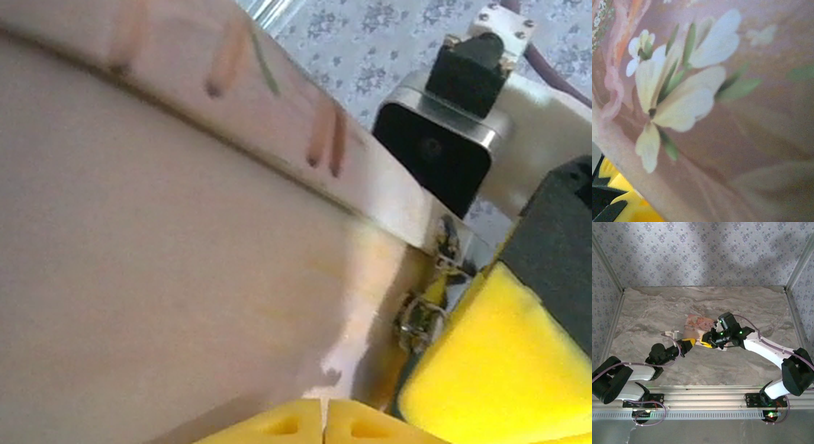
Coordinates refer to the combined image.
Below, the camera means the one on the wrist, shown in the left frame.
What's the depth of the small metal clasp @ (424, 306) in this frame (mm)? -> 132 millimeters
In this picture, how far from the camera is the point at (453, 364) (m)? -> 0.108 meters
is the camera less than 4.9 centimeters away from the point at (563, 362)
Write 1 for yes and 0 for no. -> 0
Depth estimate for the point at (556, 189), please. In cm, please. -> 12.6 centimeters
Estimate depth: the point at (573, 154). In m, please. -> 0.158 meters
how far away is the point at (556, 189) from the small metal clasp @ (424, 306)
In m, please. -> 0.040 meters
